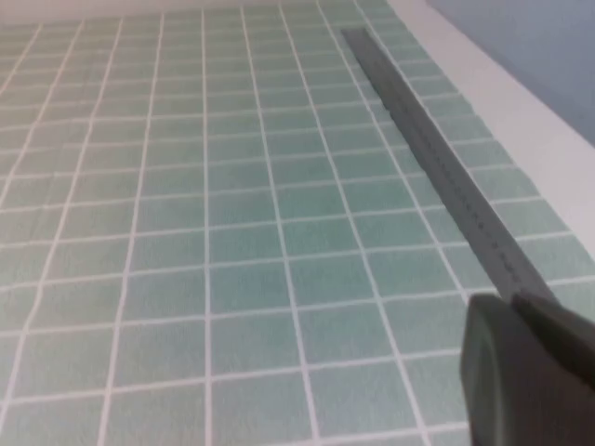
Identify whichever of the spot at 283,363 and the grey metal strip @ 427,152 lies farther from the camera. Answer: the grey metal strip @ 427,152
What's the camera depth reading for the spot at 310,179? Answer: 42 centimetres
Which of the spot at 475,96 and the spot at 362,240 is at the front, depth-wise? Answer: the spot at 362,240
The spot at 310,179 to the grey metal strip @ 427,152, how far? Answer: 10 centimetres
Which of these two is further from the camera: the spot at 589,285, the spot at 591,169? Answer: the spot at 591,169
How far is the spot at 244,328 from me, looking through this camera? Answer: 31 centimetres
what's the real distance the spot at 283,363 to the spot at 244,328 Answer: 3 centimetres
distance from the spot at 589,285 to the spot at 362,240? Answer: 13 centimetres
